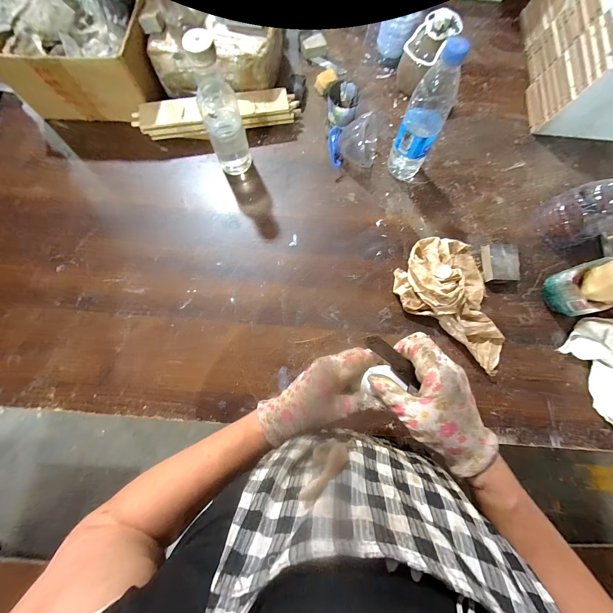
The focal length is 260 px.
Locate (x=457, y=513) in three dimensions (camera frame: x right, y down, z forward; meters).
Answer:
(0.112, 0.153, 0.195)

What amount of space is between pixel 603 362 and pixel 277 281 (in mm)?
583

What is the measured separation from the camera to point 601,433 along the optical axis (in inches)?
17.29

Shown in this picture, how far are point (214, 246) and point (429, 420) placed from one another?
0.44 m

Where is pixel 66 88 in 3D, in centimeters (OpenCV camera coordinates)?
(-43.0, -39.1, 47.2)

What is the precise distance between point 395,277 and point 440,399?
290 millimetres

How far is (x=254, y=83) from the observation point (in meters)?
0.51

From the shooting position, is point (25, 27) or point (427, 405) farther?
point (25, 27)

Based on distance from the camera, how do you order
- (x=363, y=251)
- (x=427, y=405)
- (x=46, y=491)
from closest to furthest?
(x=427, y=405) → (x=363, y=251) → (x=46, y=491)

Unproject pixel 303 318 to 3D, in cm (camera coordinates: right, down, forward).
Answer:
(-0.5, 2.2, 47.7)

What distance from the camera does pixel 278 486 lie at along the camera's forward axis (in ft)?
0.69

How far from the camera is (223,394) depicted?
1.469 ft

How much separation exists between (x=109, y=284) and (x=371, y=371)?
48.0 centimetres

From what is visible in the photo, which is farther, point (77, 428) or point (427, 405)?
point (77, 428)

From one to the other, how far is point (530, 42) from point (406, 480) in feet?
3.08

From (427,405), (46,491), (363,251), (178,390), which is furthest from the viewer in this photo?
(46,491)

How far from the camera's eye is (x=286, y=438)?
0.28 meters

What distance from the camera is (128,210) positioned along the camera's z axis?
509mm

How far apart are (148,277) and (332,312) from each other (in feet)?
1.13

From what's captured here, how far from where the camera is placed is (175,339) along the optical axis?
461mm

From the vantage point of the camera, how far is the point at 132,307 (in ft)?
1.55

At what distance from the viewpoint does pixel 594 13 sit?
1.583 feet

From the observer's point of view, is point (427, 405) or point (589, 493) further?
point (589, 493)
